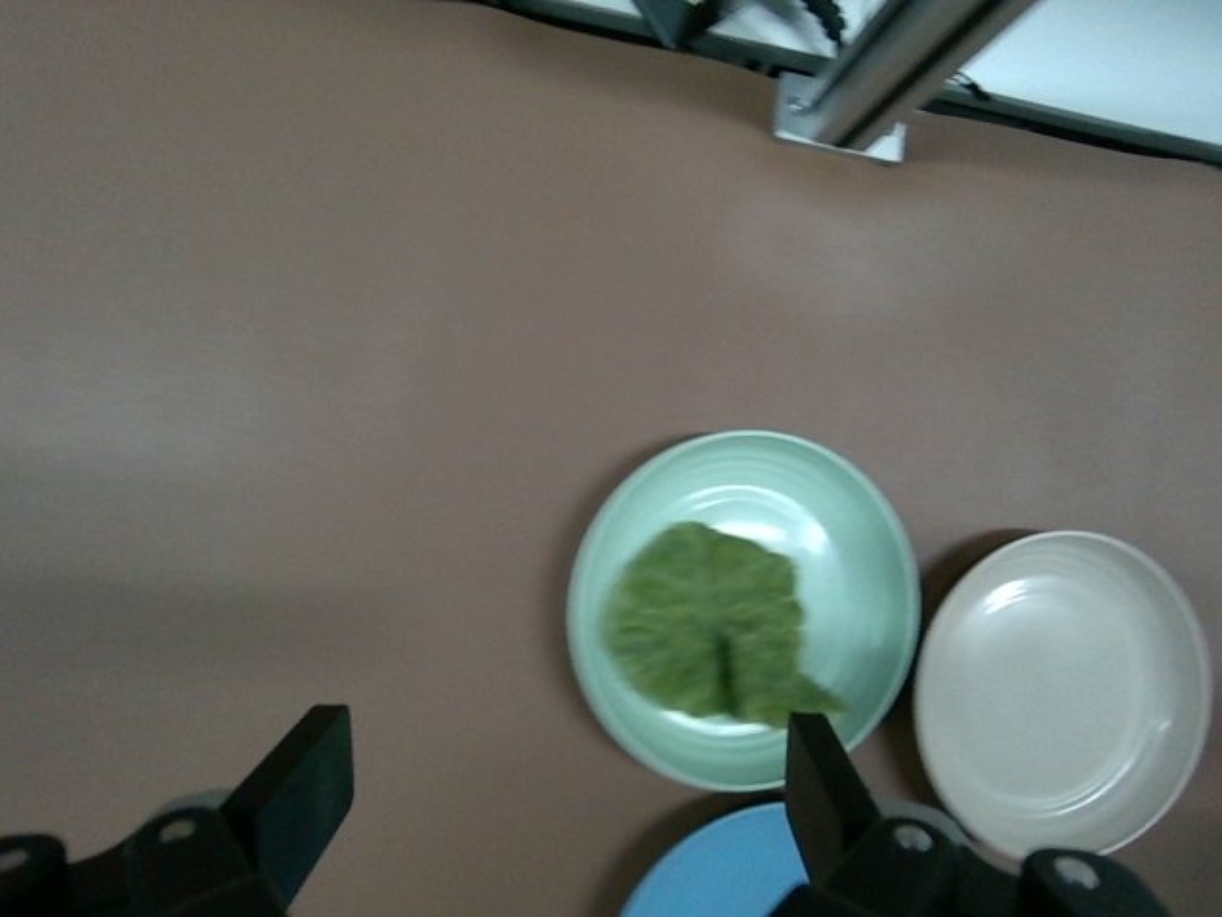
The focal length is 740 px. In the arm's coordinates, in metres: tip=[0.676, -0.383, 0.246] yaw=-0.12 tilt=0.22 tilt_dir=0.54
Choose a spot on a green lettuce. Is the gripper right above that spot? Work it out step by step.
Green lettuce: pixel (701, 625)
Going straight down, the gripper lands at: (520, 601)
Offset right in the picture: about 0.102 m
Offset up in the picture: about -0.017 m
Picture right, in the arm's axes = (cos(yaw), sin(yaw)) = (cos(-0.12), sin(-0.12)) = (0.993, -0.120)
Picture up, in the arm's axes = (-sin(yaw), cos(yaw)) = (0.120, 0.993)
Move = offset right * picture right + offset up * picture up = 0.102 * (0.993, -0.120) + (-0.017) * (0.120, 0.993) = (0.099, -0.029) m
Target = tip + move = (0.676, -0.383) + (0.099, -0.029) = (0.775, -0.412) m
Distance to move = sqrt(0.099^2 + (-0.029)^2) = 0.103 m
Lined up (within 0.02 m)? 0.103 >= 0.02, so no
